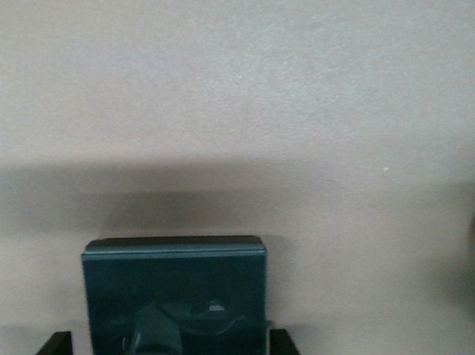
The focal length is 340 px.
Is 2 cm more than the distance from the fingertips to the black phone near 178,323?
No.

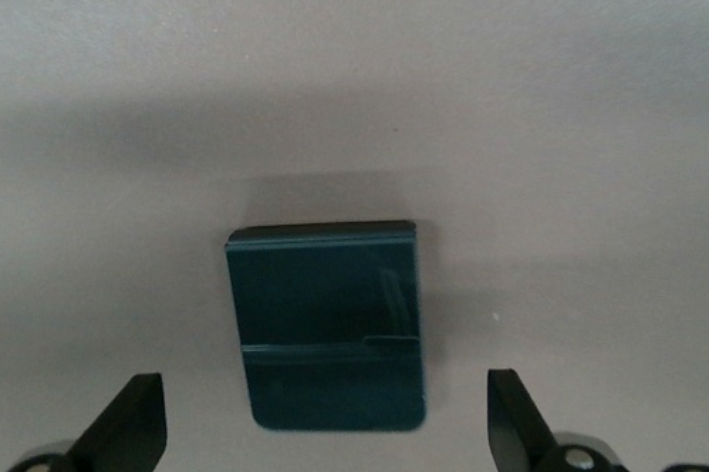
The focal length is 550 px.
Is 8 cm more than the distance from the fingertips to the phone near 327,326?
Yes.

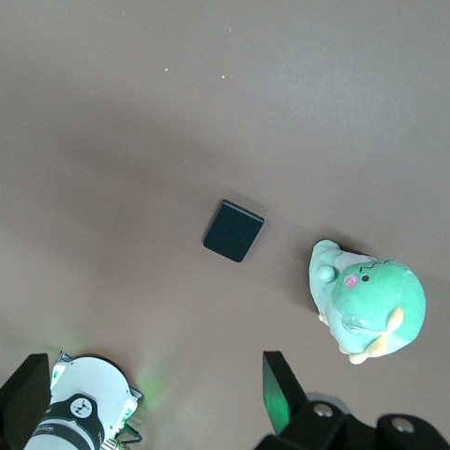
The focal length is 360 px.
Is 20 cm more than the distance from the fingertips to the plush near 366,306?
No.

